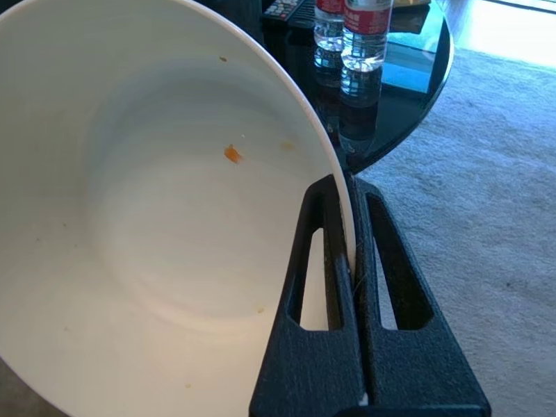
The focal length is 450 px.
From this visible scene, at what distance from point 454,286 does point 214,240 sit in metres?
0.852

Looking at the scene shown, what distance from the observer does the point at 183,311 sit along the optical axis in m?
0.173

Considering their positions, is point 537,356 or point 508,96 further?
point 508,96

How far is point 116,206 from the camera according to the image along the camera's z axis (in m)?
0.170

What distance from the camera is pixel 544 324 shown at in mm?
842

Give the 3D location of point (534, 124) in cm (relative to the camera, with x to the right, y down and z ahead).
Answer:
(74.3, -24.3, 124.5)

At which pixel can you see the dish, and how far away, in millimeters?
[126,219], 171 millimeters

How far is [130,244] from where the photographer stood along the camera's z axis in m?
0.173

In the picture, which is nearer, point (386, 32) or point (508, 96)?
point (386, 32)

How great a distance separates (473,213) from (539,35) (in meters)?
0.957

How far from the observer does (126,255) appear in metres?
0.173

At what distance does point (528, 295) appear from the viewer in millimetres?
888

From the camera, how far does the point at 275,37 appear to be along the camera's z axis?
0.755 metres

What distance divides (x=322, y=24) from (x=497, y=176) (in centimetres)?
69.7

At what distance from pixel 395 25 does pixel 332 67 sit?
0.164 metres

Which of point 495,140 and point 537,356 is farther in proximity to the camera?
point 495,140

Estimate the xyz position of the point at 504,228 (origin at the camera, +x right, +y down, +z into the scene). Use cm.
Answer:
(52.5, 4.6, 100.4)

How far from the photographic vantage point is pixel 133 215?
0.562ft
